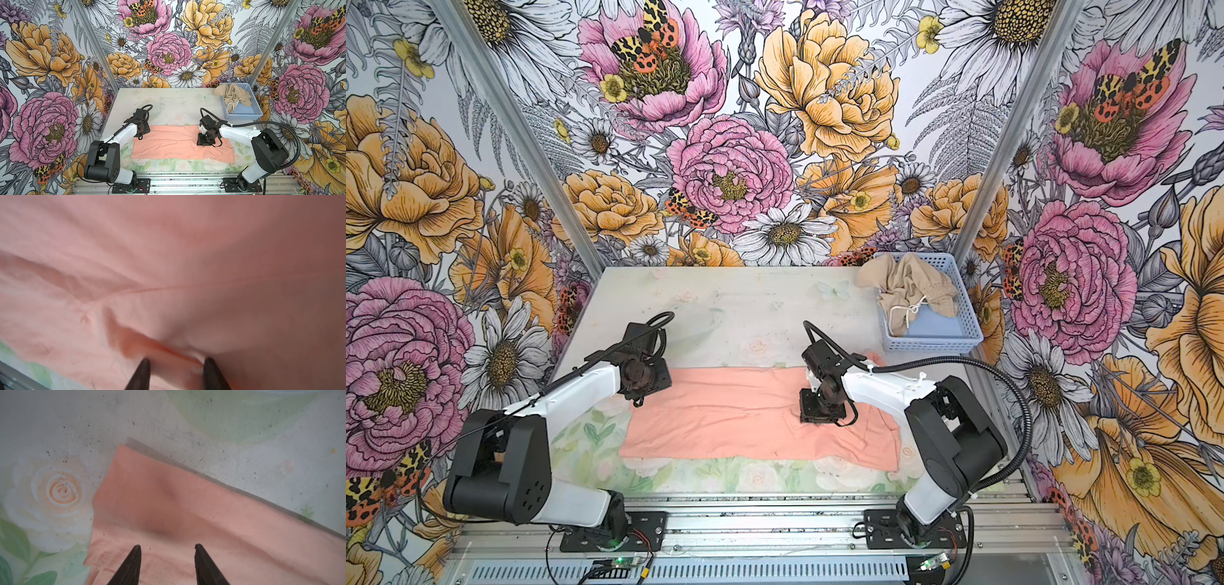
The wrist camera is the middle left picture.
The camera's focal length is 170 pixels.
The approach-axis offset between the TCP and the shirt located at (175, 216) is 1.1 cm.
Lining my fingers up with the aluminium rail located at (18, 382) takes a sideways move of 23.8 cm to the left.
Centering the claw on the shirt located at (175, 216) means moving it 0.0 cm to the right and 7.5 cm up.
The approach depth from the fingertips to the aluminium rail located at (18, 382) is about 9.9 cm.
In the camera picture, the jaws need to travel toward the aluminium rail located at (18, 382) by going down.
